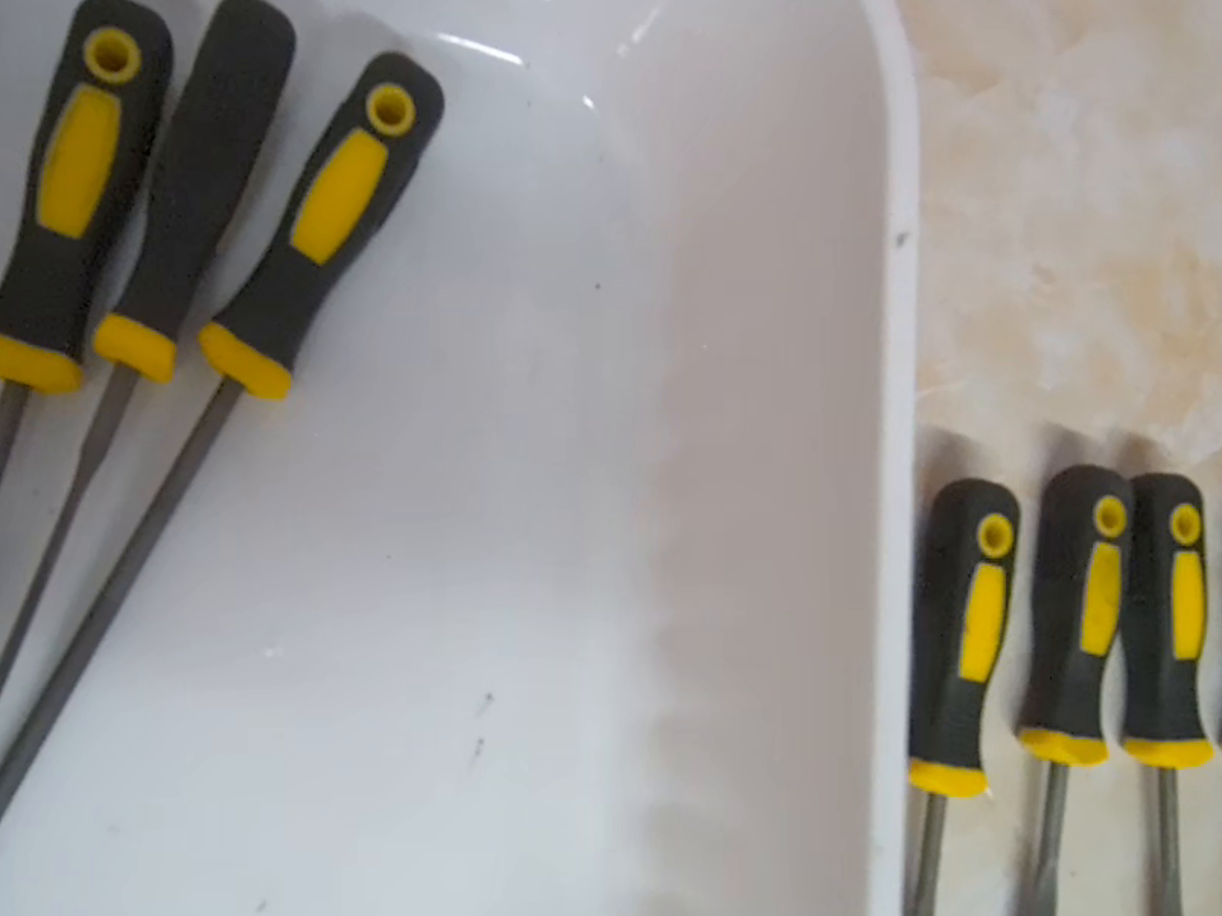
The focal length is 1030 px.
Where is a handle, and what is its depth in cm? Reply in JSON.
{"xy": [117, 57], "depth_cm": 16.8}
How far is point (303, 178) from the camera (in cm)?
17.5
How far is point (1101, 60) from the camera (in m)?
0.254
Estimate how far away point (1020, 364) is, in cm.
23.8
